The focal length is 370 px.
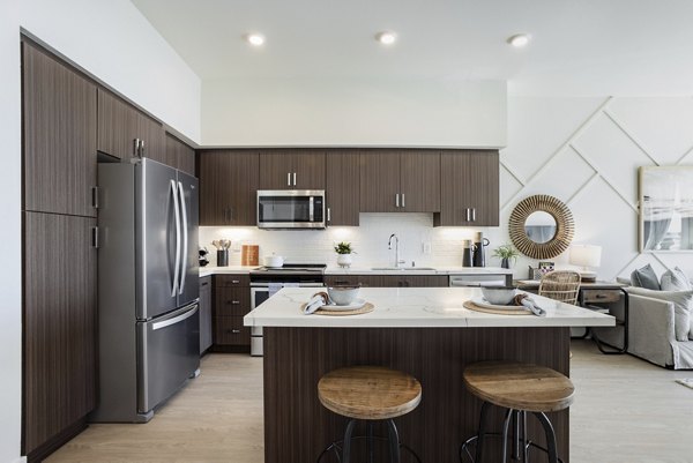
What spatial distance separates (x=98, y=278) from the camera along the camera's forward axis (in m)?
2.45

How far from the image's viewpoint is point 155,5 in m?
2.76

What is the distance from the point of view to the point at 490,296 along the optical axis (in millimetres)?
1714

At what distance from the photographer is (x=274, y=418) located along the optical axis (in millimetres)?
1735

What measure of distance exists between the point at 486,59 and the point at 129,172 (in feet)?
10.9

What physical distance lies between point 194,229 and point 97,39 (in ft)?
4.87

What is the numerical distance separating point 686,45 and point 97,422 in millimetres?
5754

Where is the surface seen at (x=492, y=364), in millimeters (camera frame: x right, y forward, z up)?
(656, 1646, -596)

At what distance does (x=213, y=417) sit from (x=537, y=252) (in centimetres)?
399

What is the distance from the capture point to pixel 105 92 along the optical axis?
2.56 meters

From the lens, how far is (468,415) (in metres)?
1.80

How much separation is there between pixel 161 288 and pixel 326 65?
2656mm

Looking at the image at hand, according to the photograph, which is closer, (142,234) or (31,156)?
(31,156)

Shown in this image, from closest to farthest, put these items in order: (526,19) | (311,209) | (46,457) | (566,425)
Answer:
1. (566,425)
2. (46,457)
3. (526,19)
4. (311,209)

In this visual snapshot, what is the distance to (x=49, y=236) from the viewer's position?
6.64 ft

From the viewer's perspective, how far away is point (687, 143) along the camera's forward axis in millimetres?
4609

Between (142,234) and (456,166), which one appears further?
(456,166)

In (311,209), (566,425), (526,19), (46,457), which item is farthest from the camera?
(311,209)

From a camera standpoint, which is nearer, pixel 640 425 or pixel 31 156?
pixel 31 156

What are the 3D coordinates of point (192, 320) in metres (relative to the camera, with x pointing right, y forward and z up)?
(-1.30, 3.09, -0.75)

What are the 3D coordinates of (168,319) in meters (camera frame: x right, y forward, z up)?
(-1.32, 2.71, -0.65)

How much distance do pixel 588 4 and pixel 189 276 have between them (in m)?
3.75

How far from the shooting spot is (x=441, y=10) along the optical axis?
2812 mm
